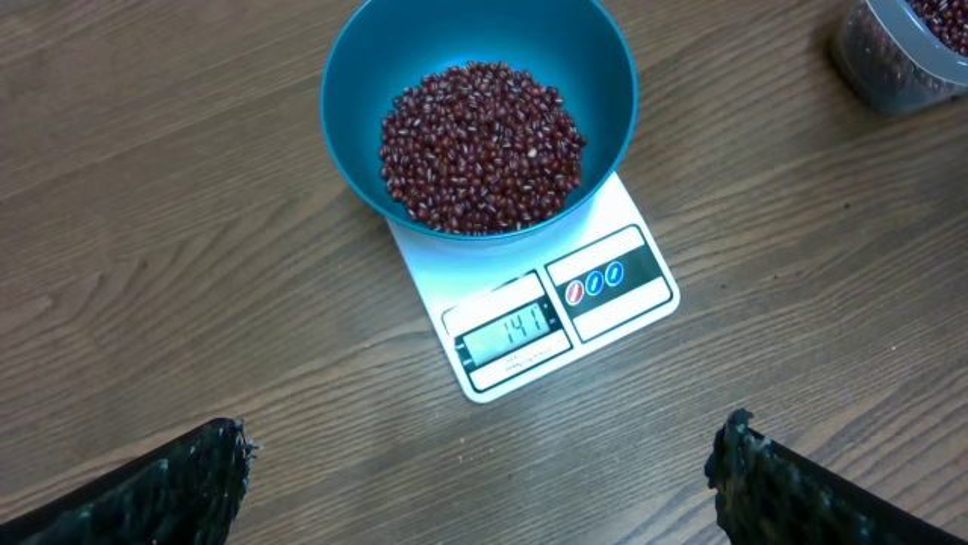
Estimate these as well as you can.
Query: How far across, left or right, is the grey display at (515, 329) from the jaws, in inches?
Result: 0.7 inches to the right to line up with the grey display at (515, 329).
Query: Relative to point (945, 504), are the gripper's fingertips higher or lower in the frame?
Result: In the frame, the gripper's fingertips appear higher than point (945, 504).
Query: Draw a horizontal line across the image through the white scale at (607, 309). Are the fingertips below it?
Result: Yep.
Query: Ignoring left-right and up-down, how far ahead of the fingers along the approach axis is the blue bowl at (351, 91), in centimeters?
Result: About 23.0 centimeters.
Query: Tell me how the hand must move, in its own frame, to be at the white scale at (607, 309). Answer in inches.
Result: In the end effector's own frame, reaching the white scale at (607, 309) takes a move of 3.1 inches to the right, 3.4 inches down and 7.9 inches forward.
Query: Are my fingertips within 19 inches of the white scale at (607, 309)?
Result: Yep
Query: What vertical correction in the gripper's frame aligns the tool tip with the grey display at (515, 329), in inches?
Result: The up/down move of the end effector in its own frame that lines it up with the grey display at (515, 329) is 3.8 inches down.
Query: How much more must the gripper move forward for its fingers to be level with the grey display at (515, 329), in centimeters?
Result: The grey display at (515, 329) is 19.5 centimeters ahead.
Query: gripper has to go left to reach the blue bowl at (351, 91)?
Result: Yep
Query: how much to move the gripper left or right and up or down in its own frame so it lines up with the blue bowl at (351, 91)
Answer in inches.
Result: To line the gripper up with the blue bowl at (351, 91) in its own frame, it should move 3.1 inches to the left and 1.6 inches up.
